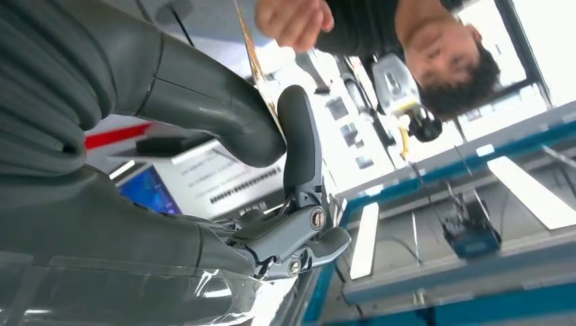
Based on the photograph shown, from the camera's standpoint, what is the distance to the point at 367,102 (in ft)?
6.423

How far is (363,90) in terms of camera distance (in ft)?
6.427

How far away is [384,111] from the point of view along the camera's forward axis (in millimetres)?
1860

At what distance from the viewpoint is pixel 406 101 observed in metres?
1.771

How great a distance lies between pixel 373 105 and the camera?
1954mm

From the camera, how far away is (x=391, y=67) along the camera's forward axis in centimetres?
177.7
